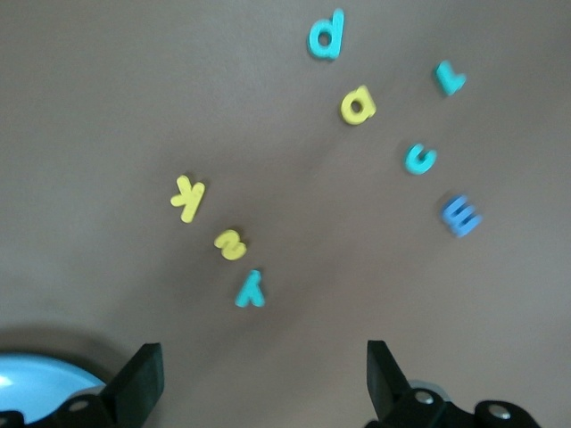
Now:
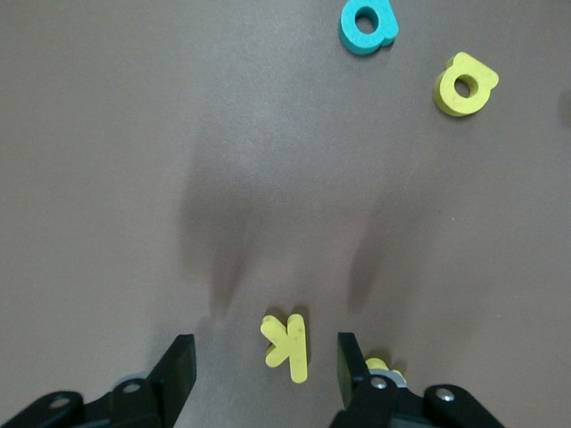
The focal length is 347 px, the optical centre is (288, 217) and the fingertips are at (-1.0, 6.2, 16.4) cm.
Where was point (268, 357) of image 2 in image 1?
[174, 198]
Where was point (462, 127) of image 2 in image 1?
[346, 129]
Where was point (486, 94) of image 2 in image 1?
[364, 117]
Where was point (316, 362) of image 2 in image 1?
[200, 217]
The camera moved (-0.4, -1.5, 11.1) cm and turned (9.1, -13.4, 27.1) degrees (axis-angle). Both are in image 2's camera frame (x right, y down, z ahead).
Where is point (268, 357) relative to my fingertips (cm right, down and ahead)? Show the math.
In image 1: (174, 198)
Lens distortion: small
Corrected for the turn = (174, 198) rotated by (-9.1, 13.4, -27.1) degrees = (272, 285)
Parallax in y = 285 − 357 = -72 px
Pixels from centre = 285 − 217 = 68 px
Depth = (focal length × move down − pixels from centre × move ahead) ÷ parallax = (347 × (-1.5) − 68 × 11.1) ÷ (-72) = (-520.5 − 754.8) ÷ (-72) = -1275.3 ÷ (-72) = 17.7 cm
Right of the camera = (x − centre x) × depth ÷ focal length = (268 − 288) × 17.7 ÷ 347 = -1.0 cm
Down from the camera = (y − centre y) × depth ÷ focal length = (357 − 217) × 17.7 ÷ 347 = 7.1 cm
Offset = (right, down, depth) − fingertips = (-1.0, 7.1, 17.7) − (-1.0, 6.2, 16.4) = (0.0, 0.9, 1.3) cm
Is that point where the fingertips would close? maybe
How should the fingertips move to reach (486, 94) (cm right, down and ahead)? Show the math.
In image 1: (364, 117)
Lens distortion: small
Corrected for the turn = (364, 117) rotated by (-9.1, 13.4, -27.1) degrees = (403, 125)
Parallax in x = 403 − 486 = -83 px
Pixels from centre = 403 − 288 = 115 px
Depth = (focal length × move right − pixels from centre × move ahead) ÷ parallax = (347 × (-0.4) − 115 × 11.1) ÷ (-83) = (-138.8 − 1276.5) ÷ (-83) = -1415.3 ÷ (-83) = 17.1 cm
Right of the camera ≈ 9.9 cm
Down from the camera ≈ -6.2 cm
Offset = (right, down, depth) − fingertips = (9.9, -6.2, 17.1) − (-1.0, 6.2, 16.4) = (10.9, -12.4, 0.7) cm
Is that point where the fingertips would close? no
